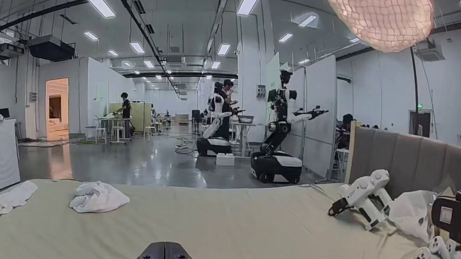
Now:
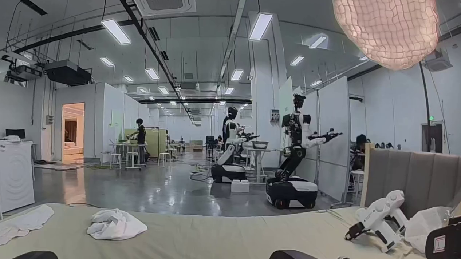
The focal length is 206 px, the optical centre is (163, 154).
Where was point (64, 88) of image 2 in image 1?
[48, 64]
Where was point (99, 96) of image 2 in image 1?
[83, 71]
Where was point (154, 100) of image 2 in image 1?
[139, 74]
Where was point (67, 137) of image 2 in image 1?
[52, 113]
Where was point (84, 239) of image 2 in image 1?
[67, 213]
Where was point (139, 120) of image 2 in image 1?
[124, 95]
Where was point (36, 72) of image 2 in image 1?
[18, 49]
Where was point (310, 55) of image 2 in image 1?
[299, 33]
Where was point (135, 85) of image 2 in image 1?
[120, 59]
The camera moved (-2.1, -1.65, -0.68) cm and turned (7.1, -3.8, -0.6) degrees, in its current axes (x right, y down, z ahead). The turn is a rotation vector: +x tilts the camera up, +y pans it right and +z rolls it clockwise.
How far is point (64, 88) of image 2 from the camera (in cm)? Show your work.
In image 1: (48, 64)
Lens distortion: too large to triangulate
Estimated depth ≈ 717.6 cm
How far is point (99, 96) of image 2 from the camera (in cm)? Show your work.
In image 1: (83, 71)
Lens distortion: too large to triangulate
Estimated depth ≈ 696.0 cm
